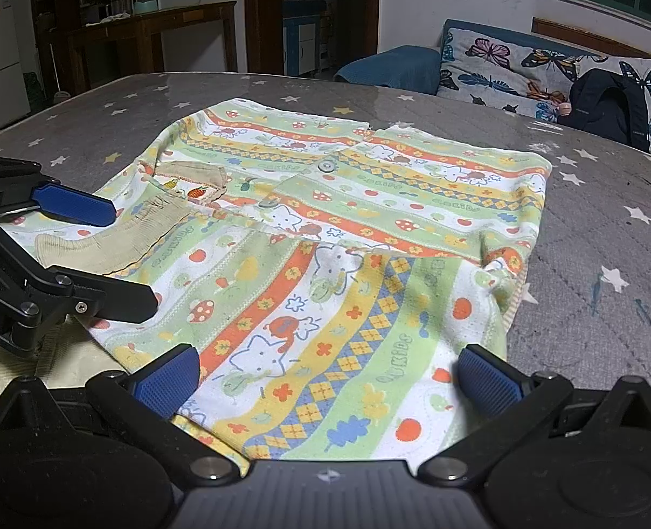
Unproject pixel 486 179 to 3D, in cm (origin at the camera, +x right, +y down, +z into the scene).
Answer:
(11.9, -6.3, 27.6)

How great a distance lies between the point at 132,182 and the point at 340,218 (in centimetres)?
15.0

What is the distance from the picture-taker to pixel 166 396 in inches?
4.26

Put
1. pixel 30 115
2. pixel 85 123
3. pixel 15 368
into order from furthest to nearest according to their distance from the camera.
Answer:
pixel 30 115 > pixel 85 123 > pixel 15 368

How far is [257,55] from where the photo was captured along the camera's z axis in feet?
7.106

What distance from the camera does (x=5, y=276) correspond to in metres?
0.110

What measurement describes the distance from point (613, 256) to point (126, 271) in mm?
284

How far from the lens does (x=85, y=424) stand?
7.3 centimetres

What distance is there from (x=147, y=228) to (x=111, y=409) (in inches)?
6.45

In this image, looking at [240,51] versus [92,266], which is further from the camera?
[240,51]

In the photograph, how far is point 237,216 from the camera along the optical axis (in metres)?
0.222

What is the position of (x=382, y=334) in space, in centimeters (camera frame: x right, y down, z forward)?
(2.3, 2.8, 15.6)

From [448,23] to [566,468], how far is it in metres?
1.872

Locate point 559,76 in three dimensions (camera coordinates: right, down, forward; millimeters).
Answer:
(910, -727, 1236)

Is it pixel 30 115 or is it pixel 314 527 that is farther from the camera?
pixel 30 115

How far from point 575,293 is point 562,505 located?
6.84 inches

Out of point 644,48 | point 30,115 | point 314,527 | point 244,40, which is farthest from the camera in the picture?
point 30,115

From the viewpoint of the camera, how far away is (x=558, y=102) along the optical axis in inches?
49.50

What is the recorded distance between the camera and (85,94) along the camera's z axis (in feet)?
1.877

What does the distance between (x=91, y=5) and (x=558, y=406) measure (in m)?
4.607

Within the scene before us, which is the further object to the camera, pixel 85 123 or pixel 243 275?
pixel 85 123

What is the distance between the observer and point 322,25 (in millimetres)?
2953

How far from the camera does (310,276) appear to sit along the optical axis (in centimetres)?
18.3
